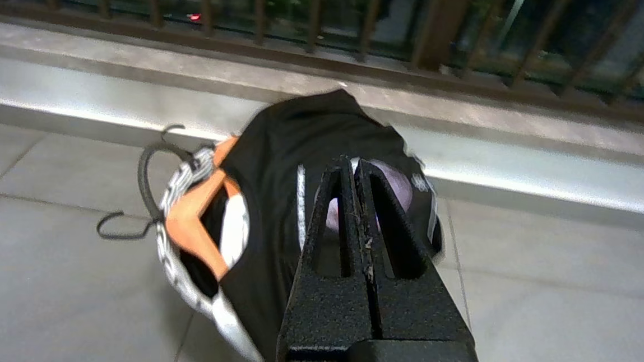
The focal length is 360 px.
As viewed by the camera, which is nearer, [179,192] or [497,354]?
[179,192]

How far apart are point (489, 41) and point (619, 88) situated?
32.8 centimetres

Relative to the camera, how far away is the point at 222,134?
0.990m

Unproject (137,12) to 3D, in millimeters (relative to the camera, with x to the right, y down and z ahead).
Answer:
(-451, -411, 885)

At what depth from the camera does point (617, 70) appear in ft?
2.773

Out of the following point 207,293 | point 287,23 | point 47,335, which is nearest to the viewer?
point 207,293

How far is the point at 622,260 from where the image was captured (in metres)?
0.968

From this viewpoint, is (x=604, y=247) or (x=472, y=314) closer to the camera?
(x=472, y=314)

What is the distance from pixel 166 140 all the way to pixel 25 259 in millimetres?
418

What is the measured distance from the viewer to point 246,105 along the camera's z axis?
3.011ft

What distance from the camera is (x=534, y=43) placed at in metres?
0.792

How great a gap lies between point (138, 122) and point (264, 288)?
765 mm

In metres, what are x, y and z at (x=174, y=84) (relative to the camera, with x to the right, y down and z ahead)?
(-0.350, -0.231, 0.866)

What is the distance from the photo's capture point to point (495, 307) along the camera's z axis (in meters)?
0.830

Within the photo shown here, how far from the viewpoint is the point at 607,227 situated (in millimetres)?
1040

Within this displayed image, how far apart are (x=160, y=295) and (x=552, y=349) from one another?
0.843 metres

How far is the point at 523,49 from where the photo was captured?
2.739 feet
